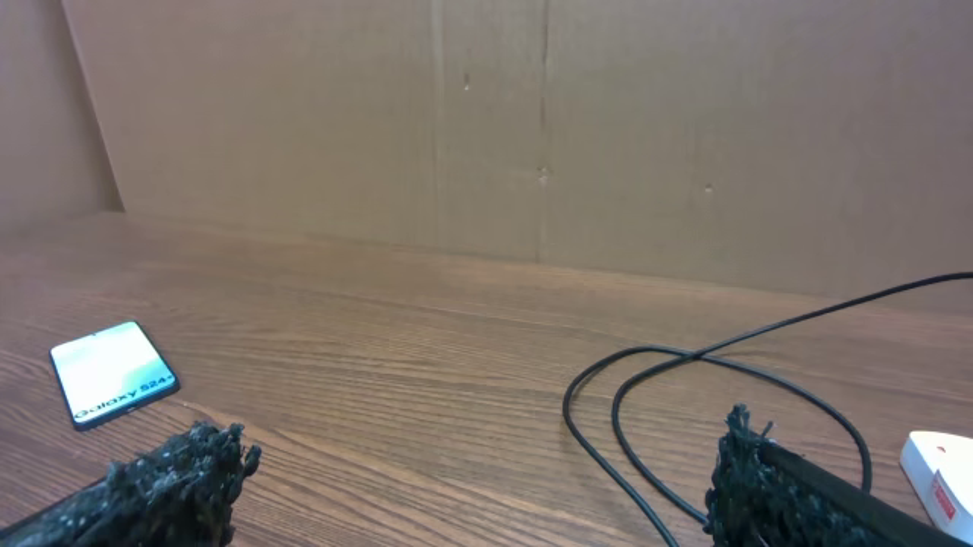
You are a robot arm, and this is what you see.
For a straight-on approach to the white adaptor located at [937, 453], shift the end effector 28.3 centimetres right and 15.9 centimetres down.
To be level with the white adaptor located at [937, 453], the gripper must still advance 16.2 centimetres.
